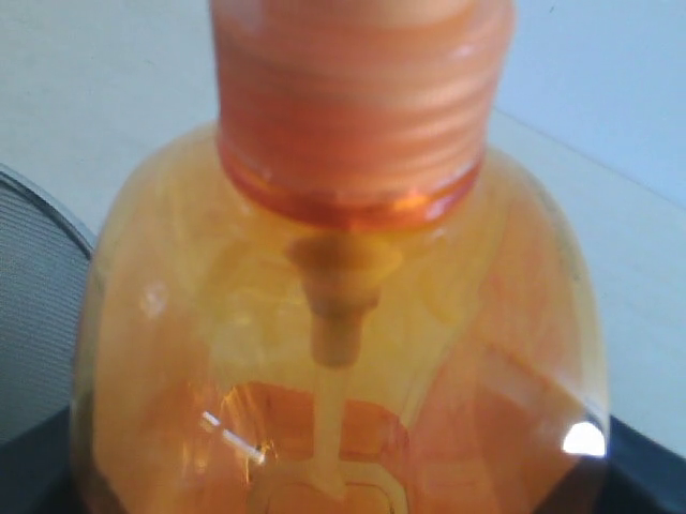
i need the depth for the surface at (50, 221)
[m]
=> 0.210 metres
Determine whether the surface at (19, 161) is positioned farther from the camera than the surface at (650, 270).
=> no
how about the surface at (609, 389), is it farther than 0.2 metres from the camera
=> yes
